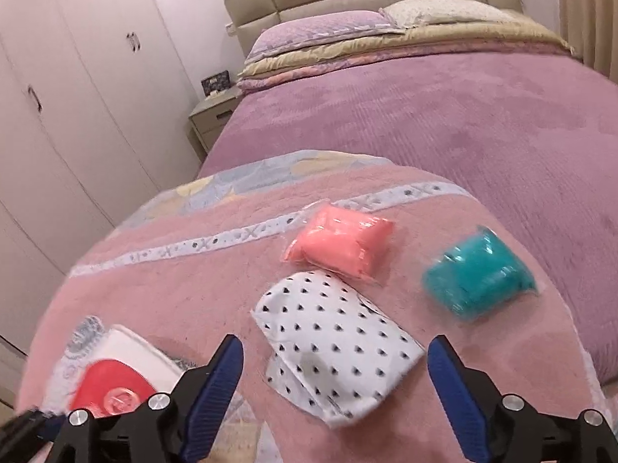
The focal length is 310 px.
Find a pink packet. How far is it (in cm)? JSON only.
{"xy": [344, 243], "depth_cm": 17.8}
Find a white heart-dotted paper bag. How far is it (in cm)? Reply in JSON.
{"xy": [339, 355], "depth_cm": 13.3}
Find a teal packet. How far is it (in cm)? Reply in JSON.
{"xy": [480, 278], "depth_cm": 14.1}
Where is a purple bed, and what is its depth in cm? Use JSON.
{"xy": [463, 117], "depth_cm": 65.0}
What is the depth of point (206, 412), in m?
0.08
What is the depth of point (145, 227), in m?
0.30
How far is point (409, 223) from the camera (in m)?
0.20
